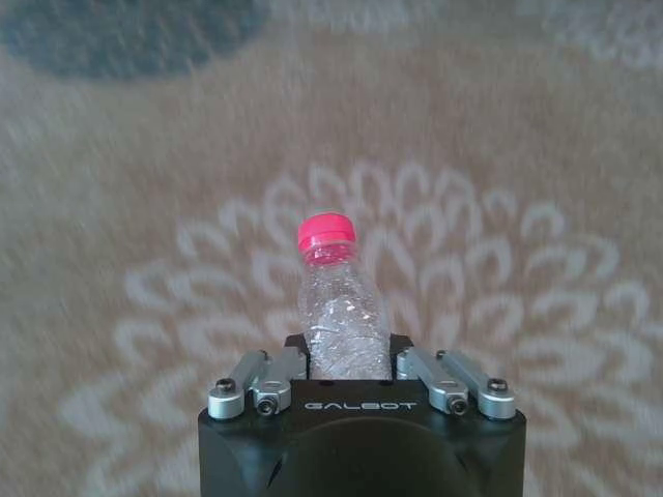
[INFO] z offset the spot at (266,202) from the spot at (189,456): 12.8 cm
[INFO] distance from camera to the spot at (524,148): 43.0 cm
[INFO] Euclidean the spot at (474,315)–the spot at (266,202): 20.3 cm
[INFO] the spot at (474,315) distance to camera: 30.8 cm
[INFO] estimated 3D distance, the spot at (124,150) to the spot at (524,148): 41.7 cm
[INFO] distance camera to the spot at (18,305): 30.0 cm
